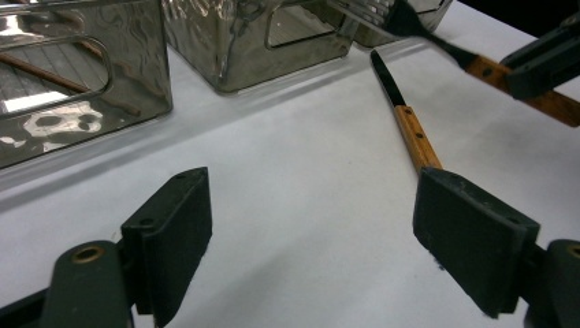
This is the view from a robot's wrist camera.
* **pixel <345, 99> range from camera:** 25 cm.
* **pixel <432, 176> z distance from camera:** 9 cm.
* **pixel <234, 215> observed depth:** 16 cm.
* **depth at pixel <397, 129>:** 23 cm.
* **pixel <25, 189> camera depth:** 15 cm.
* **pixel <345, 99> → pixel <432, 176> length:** 17 cm.
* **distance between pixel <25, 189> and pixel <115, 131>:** 5 cm.
